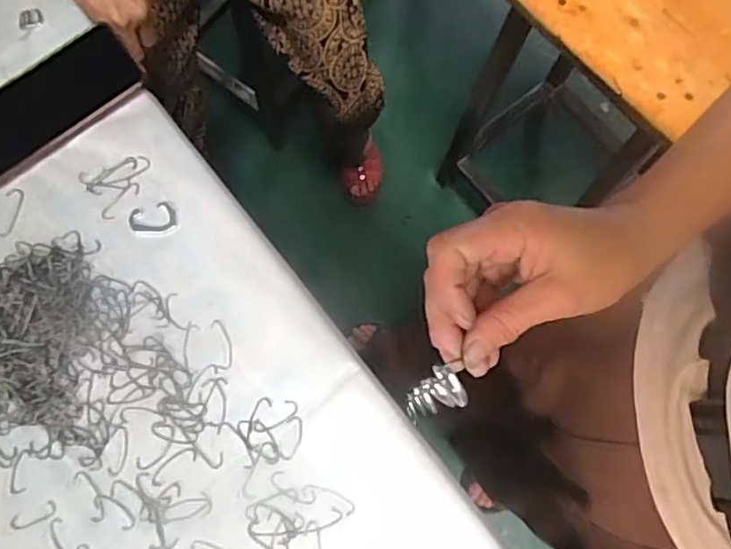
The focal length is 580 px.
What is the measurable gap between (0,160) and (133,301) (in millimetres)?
176

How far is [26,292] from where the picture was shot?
0.448 metres

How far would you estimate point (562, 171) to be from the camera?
126.9 centimetres

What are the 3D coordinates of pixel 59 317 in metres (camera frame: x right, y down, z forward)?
(-0.241, 0.034, 0.449)

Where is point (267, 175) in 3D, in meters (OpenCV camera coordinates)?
(-0.222, -0.224, 1.314)

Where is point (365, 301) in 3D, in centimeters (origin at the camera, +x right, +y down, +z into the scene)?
(0.0, 6.2, 134.3)

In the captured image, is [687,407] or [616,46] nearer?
[687,407]

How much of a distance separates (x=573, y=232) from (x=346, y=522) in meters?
0.276

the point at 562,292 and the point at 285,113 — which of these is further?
the point at 285,113

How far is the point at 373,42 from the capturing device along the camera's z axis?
1375 millimetres

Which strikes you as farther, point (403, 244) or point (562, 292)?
point (403, 244)

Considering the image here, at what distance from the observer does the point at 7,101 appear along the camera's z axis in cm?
50.4

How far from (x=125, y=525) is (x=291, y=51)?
663mm

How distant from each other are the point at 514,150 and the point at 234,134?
60.6 centimetres

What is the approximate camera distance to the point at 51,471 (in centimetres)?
43.0

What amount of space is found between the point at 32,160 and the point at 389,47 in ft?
3.483

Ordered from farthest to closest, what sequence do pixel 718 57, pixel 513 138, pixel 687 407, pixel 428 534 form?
1. pixel 513 138
2. pixel 718 57
3. pixel 428 534
4. pixel 687 407

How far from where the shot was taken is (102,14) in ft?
1.821

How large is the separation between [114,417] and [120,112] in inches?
10.28

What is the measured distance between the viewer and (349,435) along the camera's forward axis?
0.438 meters

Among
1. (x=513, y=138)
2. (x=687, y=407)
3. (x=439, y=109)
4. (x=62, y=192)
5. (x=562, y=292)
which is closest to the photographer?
(x=562, y=292)

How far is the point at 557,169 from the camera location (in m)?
1.271

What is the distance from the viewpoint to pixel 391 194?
1370mm
